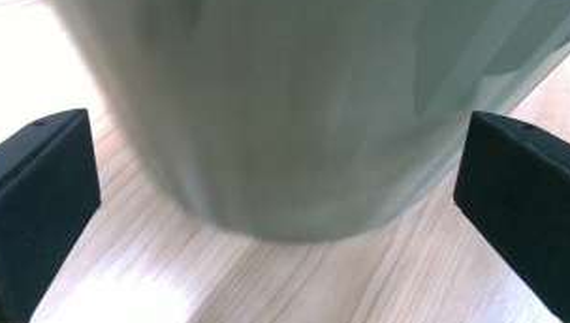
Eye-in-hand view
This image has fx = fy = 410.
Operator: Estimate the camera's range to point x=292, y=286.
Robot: Point x=292, y=286 sits about 15.6cm away.
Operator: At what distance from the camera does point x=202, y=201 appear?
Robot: Maybe 14.9cm.
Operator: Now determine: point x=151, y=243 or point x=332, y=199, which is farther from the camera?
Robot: Point x=151, y=243 is further away.
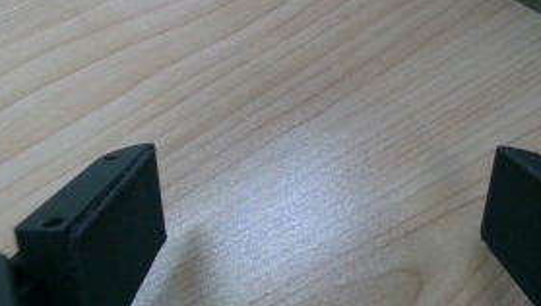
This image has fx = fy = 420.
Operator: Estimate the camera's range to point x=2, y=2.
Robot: Point x=2, y=2 sits about 16.8cm away.
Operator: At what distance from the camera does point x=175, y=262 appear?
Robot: Maybe 11.4cm.
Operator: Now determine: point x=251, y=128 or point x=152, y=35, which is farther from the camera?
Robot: Point x=152, y=35 is further away.
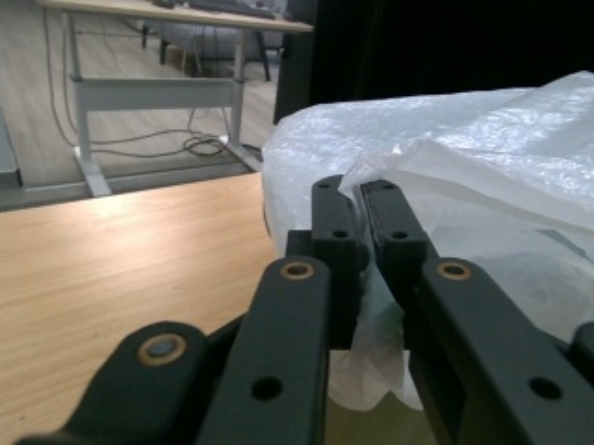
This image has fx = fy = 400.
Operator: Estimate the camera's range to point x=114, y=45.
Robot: Point x=114, y=45 sits about 382.7cm away.
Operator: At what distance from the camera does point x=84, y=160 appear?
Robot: Maybe 182.6cm.
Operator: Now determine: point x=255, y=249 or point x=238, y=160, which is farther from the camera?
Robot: Point x=238, y=160 is further away.
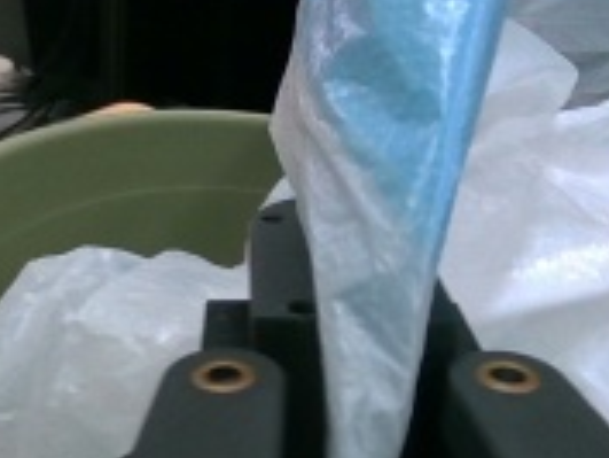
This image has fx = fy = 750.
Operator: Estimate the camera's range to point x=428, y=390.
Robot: Point x=428, y=390 sits about 8.5cm away.
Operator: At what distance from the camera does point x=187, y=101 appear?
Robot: Maybe 183.1cm.
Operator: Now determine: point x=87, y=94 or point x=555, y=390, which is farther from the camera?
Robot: Point x=87, y=94 is further away.
